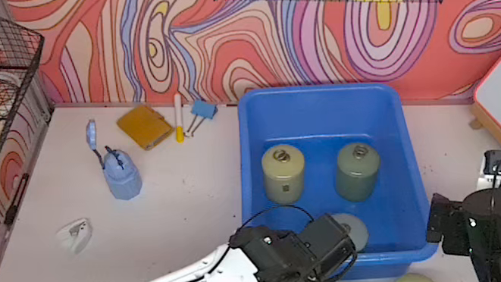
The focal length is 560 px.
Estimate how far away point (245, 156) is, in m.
0.98
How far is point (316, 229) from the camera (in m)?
0.65
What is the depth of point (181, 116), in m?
1.19
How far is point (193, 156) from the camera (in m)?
1.17
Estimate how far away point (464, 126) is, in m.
1.20
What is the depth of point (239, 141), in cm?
100.9
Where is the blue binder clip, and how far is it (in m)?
(201, 110), 1.207 m
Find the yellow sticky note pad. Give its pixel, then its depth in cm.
(147, 128), 117.3 cm
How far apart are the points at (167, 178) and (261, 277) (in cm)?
60.0
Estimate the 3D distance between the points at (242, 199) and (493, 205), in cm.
44.4
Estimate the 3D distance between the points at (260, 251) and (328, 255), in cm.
10.9
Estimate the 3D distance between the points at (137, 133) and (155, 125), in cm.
4.1
